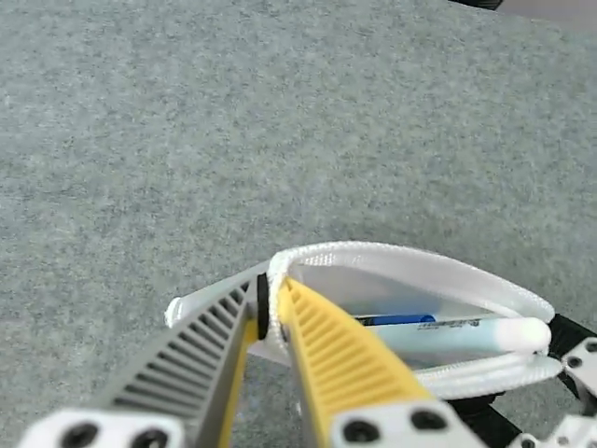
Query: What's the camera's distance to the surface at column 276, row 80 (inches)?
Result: Estimated at 16 in.
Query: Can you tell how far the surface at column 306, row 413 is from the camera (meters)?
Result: I'd estimate 0.09 m.
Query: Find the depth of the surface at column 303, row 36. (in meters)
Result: It's 0.44 m away.
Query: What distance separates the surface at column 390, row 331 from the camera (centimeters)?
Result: Close to 16 cm.
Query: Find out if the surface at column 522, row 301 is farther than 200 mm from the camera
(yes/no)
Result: no
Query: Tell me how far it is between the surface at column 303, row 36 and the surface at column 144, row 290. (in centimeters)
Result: It's about 30 cm.
